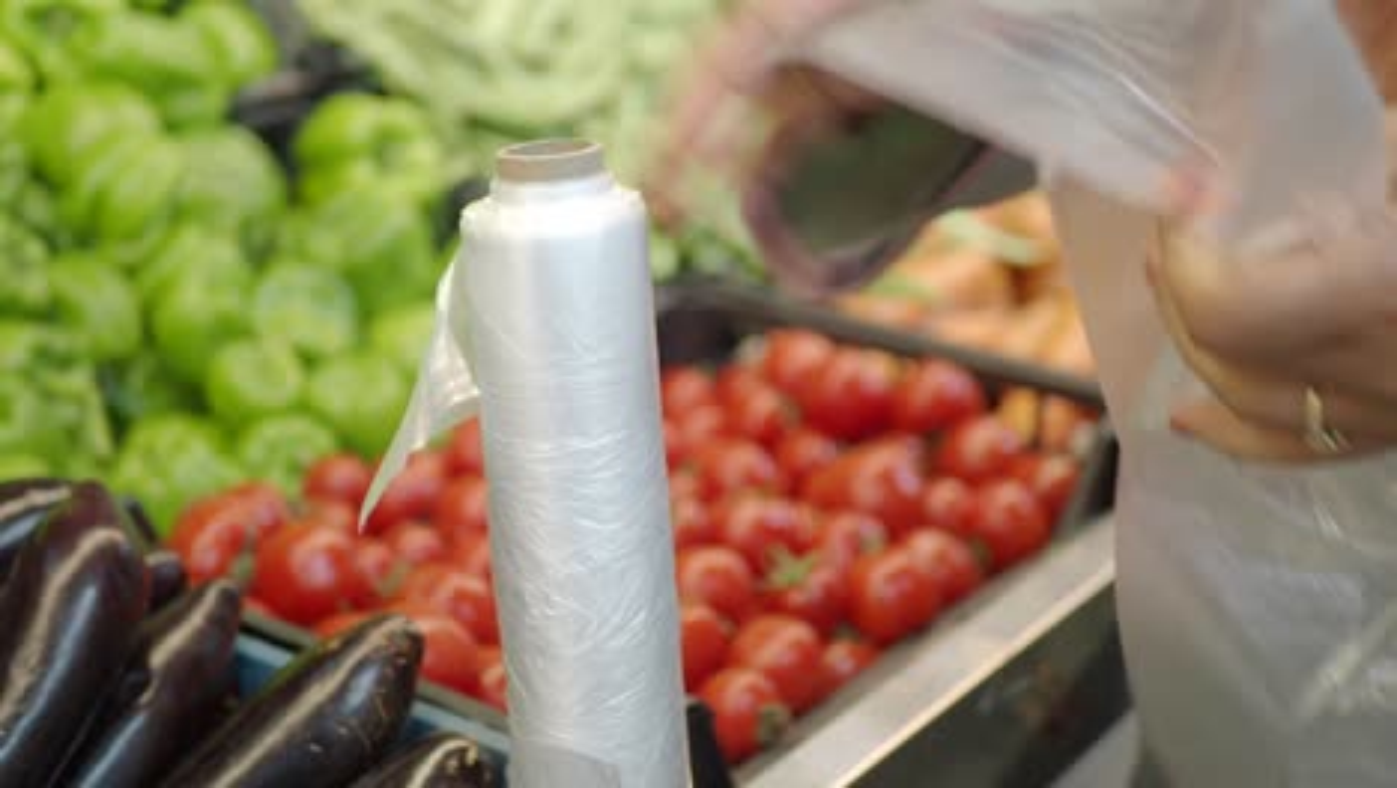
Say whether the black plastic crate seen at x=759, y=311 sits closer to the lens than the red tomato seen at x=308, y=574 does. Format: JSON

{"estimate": false}

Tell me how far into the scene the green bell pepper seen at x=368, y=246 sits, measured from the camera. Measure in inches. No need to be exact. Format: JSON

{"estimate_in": 74}

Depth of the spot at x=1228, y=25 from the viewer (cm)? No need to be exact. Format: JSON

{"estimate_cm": 93}

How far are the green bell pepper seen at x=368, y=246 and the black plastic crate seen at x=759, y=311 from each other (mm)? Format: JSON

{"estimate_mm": 273}

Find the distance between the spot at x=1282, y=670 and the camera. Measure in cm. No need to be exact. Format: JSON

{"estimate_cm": 116}

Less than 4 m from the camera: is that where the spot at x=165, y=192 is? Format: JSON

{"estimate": true}

